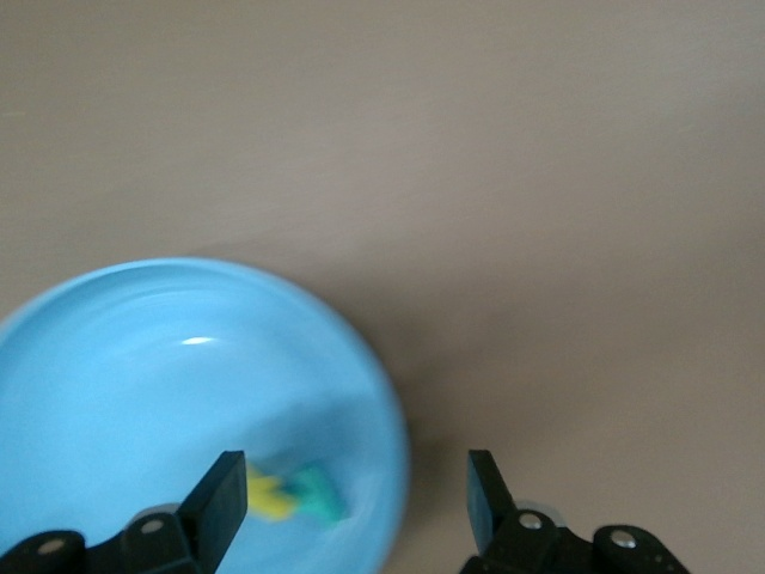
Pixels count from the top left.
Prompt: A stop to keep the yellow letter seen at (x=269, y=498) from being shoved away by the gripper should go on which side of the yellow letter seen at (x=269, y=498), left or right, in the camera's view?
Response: Left

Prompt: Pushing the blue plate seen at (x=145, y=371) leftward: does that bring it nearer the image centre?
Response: No

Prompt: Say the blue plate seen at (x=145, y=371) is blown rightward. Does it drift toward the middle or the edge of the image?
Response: The middle

